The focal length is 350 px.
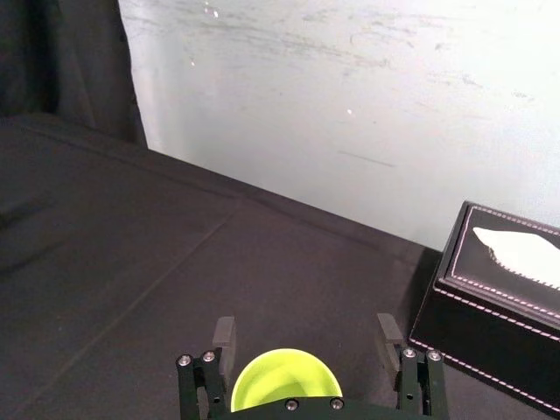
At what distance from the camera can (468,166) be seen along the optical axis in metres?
0.605

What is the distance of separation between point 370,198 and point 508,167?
26.0 cm

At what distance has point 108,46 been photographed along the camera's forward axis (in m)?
0.741

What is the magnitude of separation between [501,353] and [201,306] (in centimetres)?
27.3

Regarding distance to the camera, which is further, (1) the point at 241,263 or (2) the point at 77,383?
(1) the point at 241,263

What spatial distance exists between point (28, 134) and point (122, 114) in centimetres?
20.3

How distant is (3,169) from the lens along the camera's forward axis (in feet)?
1.812

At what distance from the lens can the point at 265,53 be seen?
69.5 cm

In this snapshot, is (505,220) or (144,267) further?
(144,267)

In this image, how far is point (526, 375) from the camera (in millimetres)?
271

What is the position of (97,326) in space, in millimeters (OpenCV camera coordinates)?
(-181, 109, 334)

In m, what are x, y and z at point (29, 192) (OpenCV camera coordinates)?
(-0.377, -0.035, 0.507)

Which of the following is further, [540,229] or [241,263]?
[241,263]

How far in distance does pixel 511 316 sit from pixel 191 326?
0.274 metres

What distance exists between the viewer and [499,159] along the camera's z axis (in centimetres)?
57.3

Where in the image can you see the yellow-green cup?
[282, 378]

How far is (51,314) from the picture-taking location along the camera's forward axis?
34.3cm

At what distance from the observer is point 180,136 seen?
0.959 m
